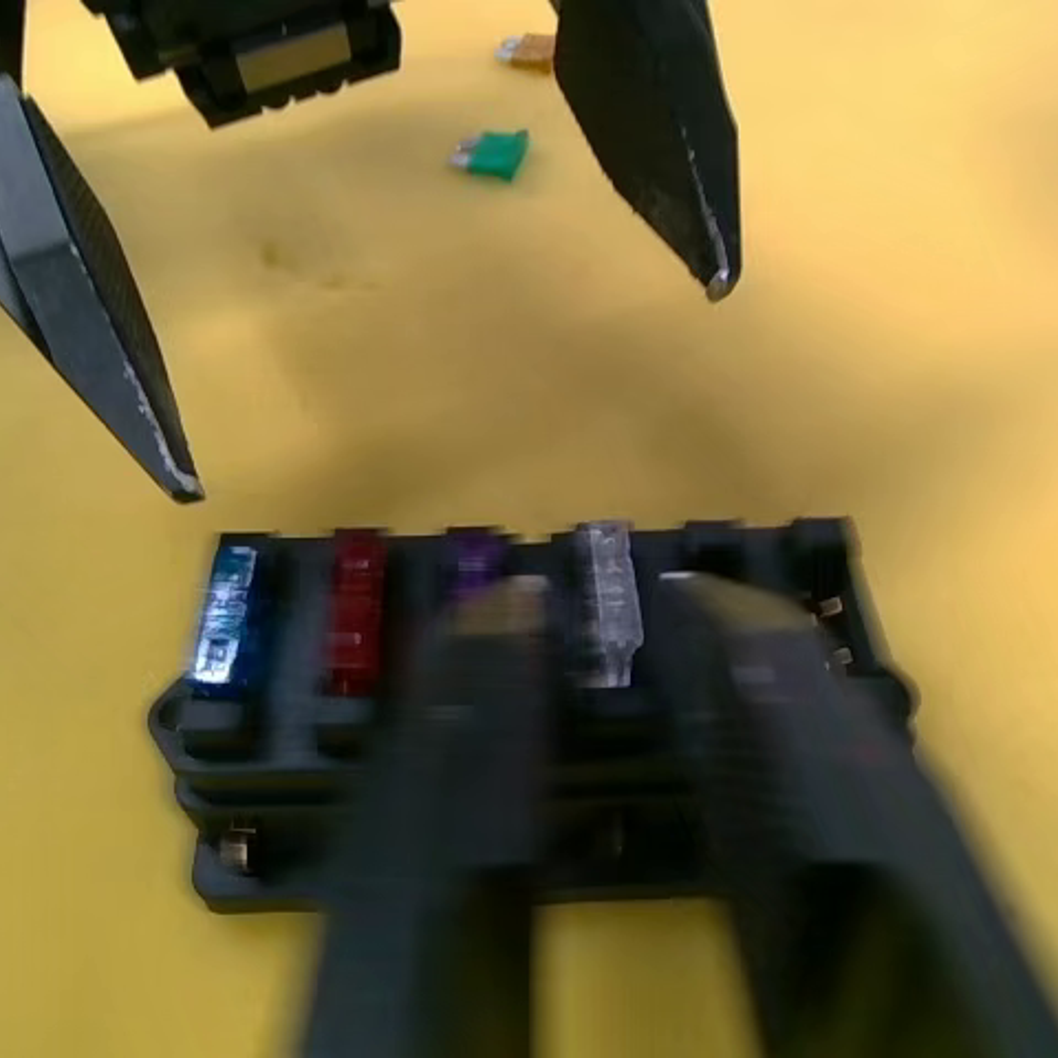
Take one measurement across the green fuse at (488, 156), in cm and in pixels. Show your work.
Actual span ≈ 1.7 cm
Edge pixels: (452, 156), (525, 156)
Span in pixels = 525 − 452 = 73 px
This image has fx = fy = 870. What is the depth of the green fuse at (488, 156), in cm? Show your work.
Distance = focal length × actual span ÷ span in pixels = 870 × 1.7 ÷ 73 = 20.3 cm
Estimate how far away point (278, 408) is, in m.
0.158
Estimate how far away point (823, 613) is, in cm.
12.0
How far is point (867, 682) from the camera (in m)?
0.107
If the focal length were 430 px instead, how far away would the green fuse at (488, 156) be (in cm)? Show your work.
Distance = focal length × actual span ÷ span in pixels = 430 × 1.7 ÷ 73 = 10.0 cm
